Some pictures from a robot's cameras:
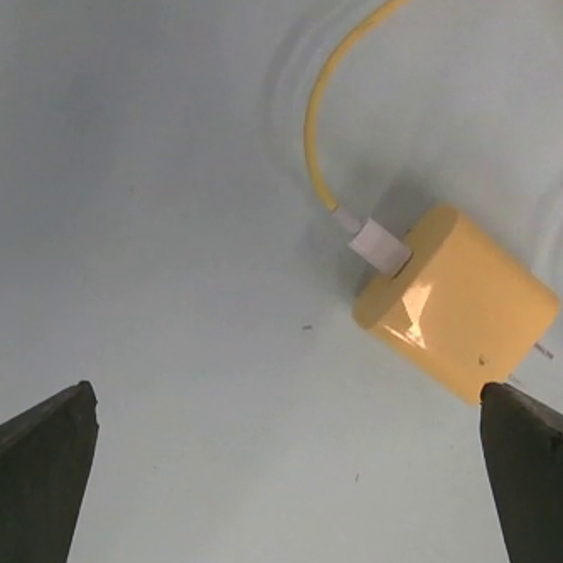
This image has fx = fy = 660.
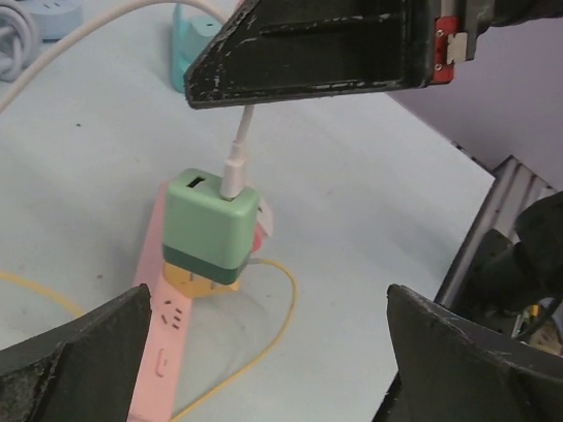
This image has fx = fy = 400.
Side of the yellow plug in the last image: left.
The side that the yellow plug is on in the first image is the right.
